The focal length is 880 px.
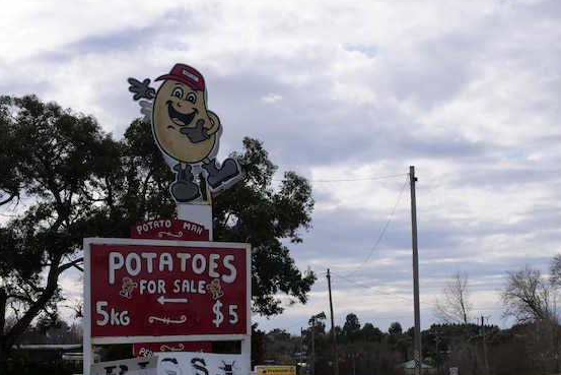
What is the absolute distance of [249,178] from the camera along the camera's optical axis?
51.0 m

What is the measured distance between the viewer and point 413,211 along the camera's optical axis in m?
44.3

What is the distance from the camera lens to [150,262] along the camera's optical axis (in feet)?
47.6

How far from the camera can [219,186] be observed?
16866mm

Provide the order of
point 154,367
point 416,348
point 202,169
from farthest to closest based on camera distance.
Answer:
point 416,348
point 202,169
point 154,367

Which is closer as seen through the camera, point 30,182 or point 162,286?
point 162,286

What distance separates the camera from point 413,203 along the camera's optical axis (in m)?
44.5

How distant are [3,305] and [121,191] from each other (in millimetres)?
9080

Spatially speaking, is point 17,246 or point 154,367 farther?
point 17,246

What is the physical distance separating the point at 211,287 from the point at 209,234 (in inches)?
41.3

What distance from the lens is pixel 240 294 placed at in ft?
50.4

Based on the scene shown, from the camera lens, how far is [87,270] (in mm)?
13935

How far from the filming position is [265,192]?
50833 millimetres

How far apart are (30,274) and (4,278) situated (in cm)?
168

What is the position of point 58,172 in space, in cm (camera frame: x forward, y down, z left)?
(4843, -82, 1216)

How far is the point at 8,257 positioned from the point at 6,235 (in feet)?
3.99

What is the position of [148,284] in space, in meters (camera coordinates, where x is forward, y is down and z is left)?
(14.42, 1.58, 2.16)

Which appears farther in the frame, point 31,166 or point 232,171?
point 31,166

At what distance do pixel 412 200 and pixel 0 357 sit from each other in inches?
952

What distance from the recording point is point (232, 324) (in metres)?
15.2

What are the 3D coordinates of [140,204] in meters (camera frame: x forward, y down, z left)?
(47.06, 0.93, 7.47)

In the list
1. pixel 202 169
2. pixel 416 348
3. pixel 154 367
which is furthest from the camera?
pixel 416 348

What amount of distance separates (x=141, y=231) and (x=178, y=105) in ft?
9.84
